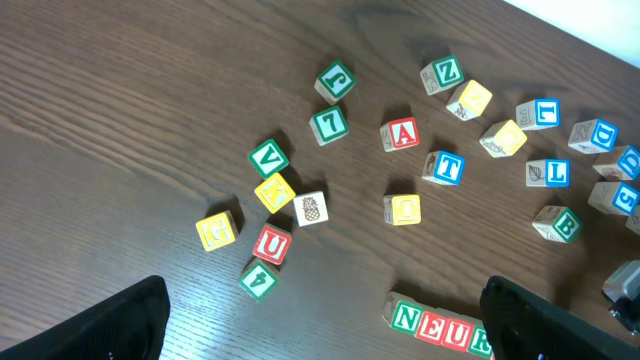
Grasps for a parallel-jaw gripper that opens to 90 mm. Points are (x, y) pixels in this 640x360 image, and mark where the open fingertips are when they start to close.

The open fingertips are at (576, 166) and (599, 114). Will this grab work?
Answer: Yes

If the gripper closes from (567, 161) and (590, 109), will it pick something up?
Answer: Yes

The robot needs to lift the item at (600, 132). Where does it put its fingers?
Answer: [[574, 157], [594, 118]]

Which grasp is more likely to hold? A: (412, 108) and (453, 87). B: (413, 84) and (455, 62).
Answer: B

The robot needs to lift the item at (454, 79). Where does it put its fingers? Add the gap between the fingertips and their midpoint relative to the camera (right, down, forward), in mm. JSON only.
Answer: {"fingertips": [[414, 98], [462, 64]], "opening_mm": 73, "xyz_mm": [132, -113, 369]}

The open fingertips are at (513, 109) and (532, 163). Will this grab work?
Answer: No

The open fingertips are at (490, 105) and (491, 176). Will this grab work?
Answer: Yes

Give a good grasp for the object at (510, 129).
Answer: [[489, 118], [505, 161]]

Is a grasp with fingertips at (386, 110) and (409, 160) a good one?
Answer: Yes

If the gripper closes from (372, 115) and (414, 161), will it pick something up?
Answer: Yes

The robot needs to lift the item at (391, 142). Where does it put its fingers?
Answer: [[395, 172], [400, 100]]

